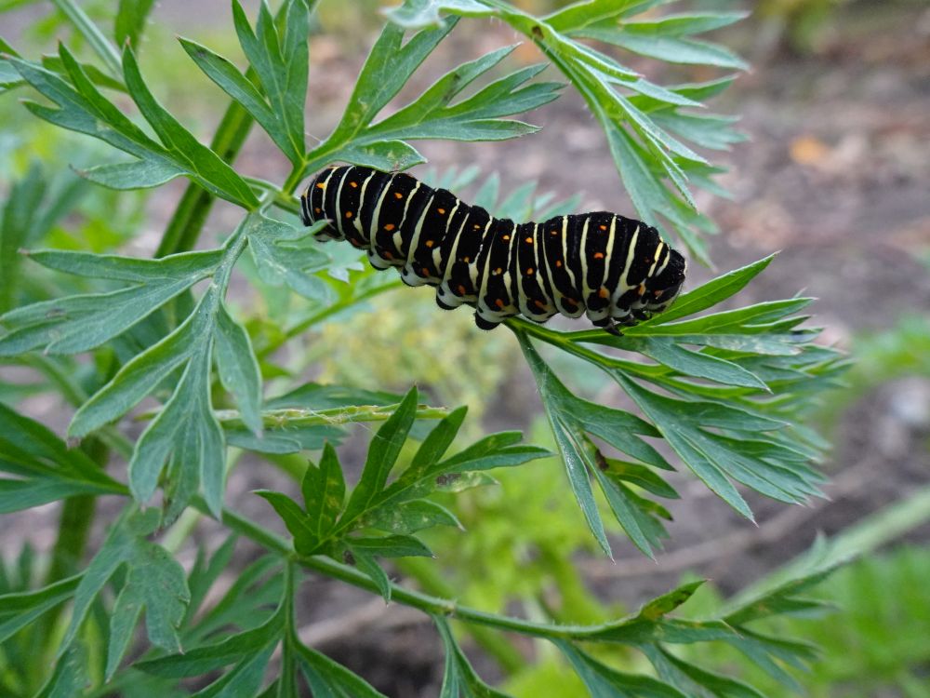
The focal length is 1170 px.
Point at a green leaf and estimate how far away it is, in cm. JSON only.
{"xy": [125, 132], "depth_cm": 10.9}
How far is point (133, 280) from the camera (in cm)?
10.8
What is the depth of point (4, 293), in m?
0.13
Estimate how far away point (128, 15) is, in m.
0.13
